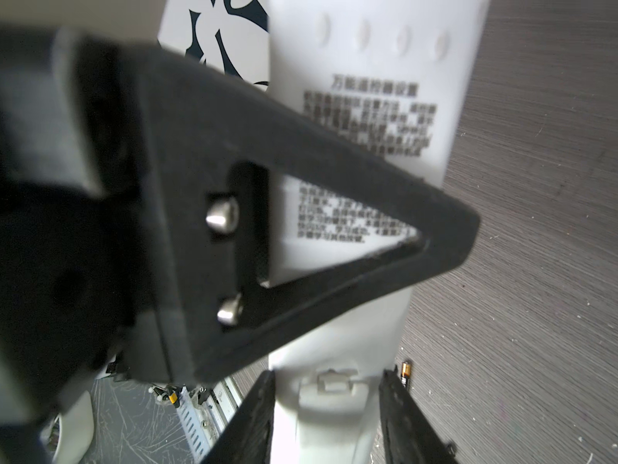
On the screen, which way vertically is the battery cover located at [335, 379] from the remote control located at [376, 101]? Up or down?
down
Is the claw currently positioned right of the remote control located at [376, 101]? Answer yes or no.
no
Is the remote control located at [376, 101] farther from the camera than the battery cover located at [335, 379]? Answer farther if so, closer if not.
closer
